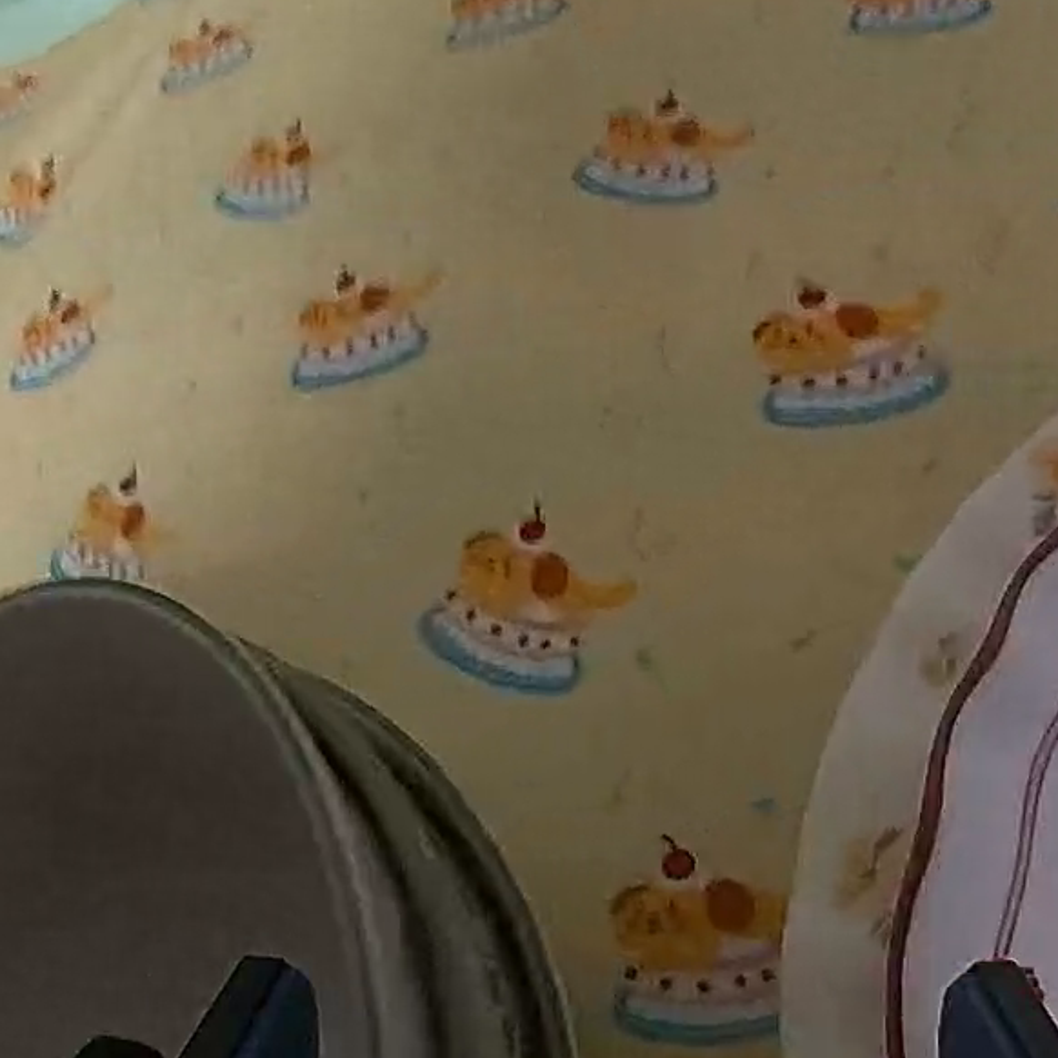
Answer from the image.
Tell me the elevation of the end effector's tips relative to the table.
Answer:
6.1 cm
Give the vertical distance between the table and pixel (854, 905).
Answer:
4.1 cm
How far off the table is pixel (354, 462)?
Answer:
0.0 cm
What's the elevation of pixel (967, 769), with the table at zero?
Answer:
5.1 cm
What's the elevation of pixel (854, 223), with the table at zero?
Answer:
0.0 cm
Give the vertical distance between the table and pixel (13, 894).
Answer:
7.2 cm
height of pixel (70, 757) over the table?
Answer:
7.8 cm
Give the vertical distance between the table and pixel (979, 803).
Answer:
5.0 cm
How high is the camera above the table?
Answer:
19.0 cm
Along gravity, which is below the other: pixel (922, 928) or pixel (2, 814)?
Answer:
pixel (922, 928)
